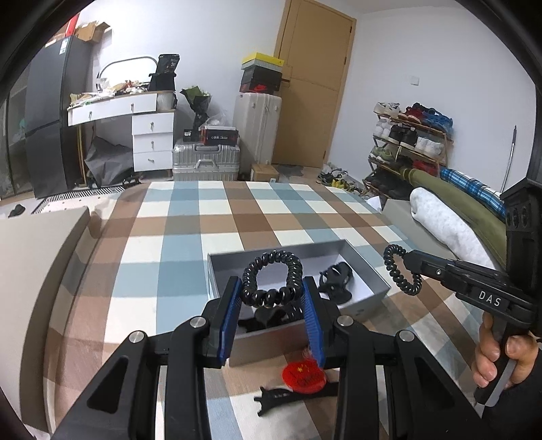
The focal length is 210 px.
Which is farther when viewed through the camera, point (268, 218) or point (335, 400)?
point (268, 218)

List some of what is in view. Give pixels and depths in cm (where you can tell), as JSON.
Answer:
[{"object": "black hair clip", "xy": [291, 396], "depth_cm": 14.0}, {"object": "black spiral hair tie", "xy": [271, 298]}, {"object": "red round badge", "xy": [303, 374], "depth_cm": 16.2}, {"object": "beige ledge", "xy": [34, 243]}, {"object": "checked cover", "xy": [162, 257], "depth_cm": 27.2}, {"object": "open grey box", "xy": [271, 341], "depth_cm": 15.7}]

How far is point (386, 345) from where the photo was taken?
64 millimetres

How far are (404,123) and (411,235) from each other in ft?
4.15

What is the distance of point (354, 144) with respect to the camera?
2008 mm

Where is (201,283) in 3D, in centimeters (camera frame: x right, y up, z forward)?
(-8.9, -6.6, 25.0)

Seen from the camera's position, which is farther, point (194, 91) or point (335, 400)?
point (194, 91)

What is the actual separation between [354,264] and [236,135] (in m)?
1.32

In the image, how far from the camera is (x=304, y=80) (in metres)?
1.80

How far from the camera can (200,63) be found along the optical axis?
1364mm

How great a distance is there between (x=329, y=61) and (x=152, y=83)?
6.075ft

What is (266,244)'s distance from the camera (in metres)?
0.34

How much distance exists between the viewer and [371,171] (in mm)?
1833

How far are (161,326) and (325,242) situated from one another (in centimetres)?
22.0

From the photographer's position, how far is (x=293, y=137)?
85.07 inches

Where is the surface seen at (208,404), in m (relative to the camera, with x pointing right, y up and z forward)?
(-0.055, -0.153, 0.129)

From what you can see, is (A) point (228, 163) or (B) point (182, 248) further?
(A) point (228, 163)

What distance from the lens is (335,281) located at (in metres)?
0.24
